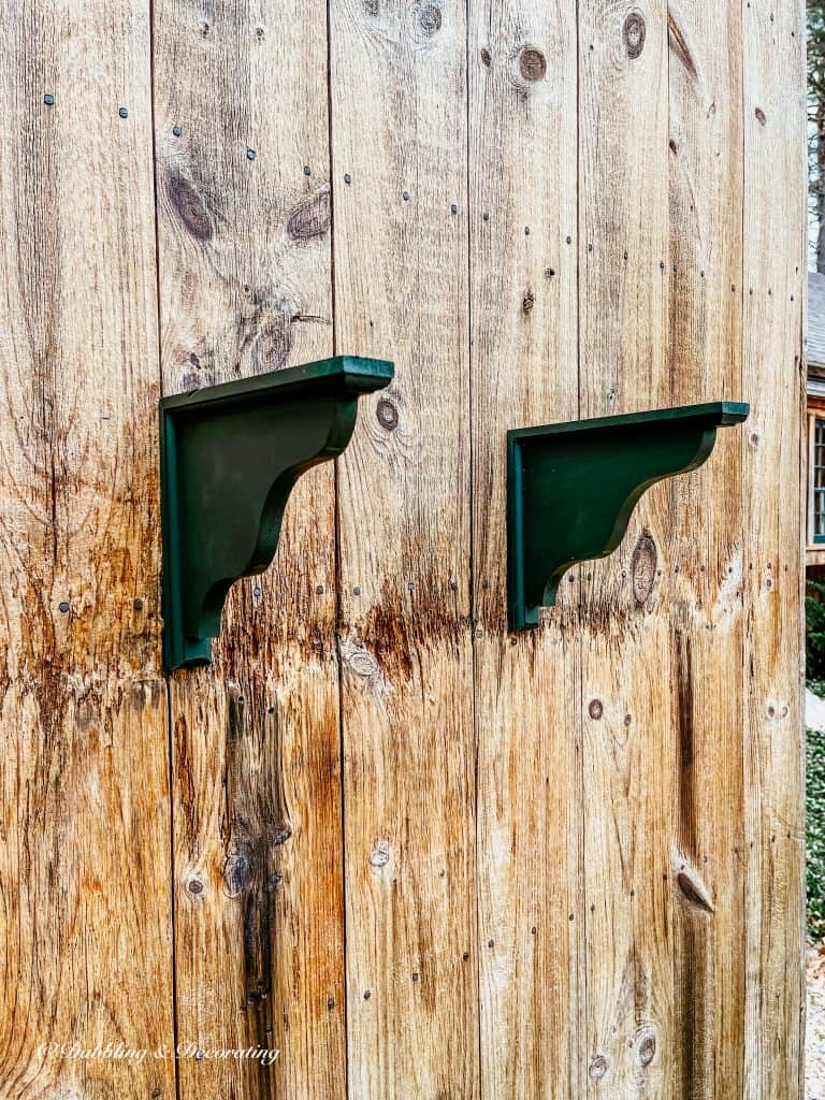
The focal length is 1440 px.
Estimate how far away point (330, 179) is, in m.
1.101
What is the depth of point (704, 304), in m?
1.402
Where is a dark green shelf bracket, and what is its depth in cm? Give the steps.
Location: (242, 481)
Edge pixels: (165, 666), (338, 356)
Apparent size = √((338 - 165)² + (666 - 356)²) = 355 px
Real size ≈ 24.0 cm
Depth = focal length × real size / apparent size = 1440 × 24.0 / 355 = 97.4 cm
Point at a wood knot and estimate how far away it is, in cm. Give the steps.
Location: (643, 567)
Edge pixels: (640, 604), (646, 532)
Apparent size = √((646 - 640)² + (604 - 532)²) = 72 px
Real size ≈ 6.8 cm
Depth = focal length × real size / apparent size = 1440 × 6.8 / 72 = 136.0 cm
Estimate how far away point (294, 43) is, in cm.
107.7
